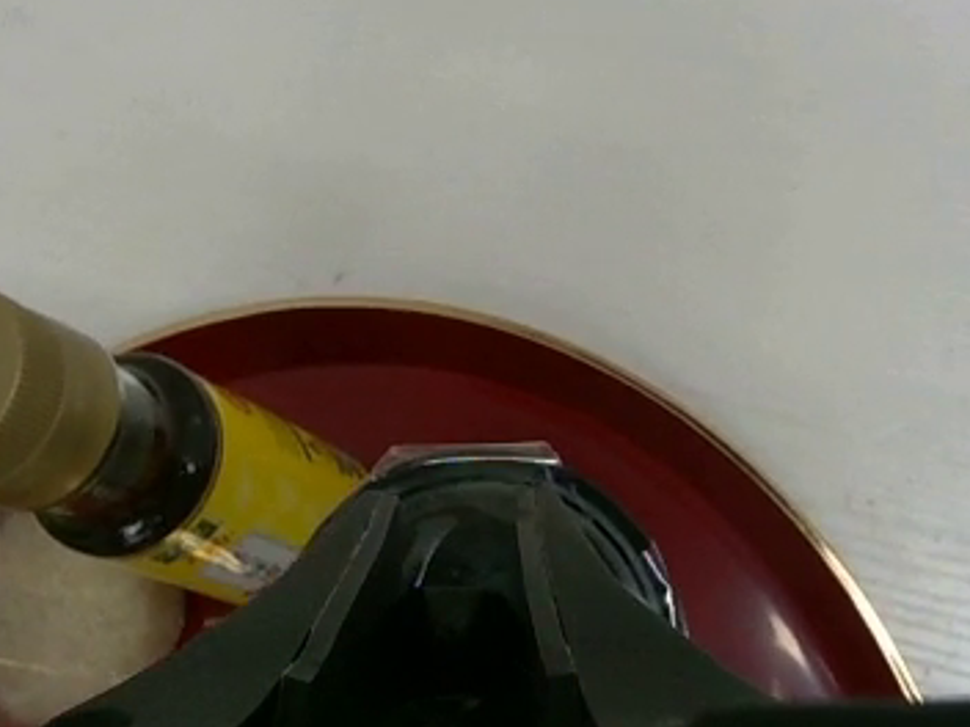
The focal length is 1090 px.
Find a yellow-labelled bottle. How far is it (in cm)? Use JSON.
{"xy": [144, 466], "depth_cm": 17.5}
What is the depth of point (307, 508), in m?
0.224
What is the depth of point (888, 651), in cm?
23.0
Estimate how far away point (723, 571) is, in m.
0.264
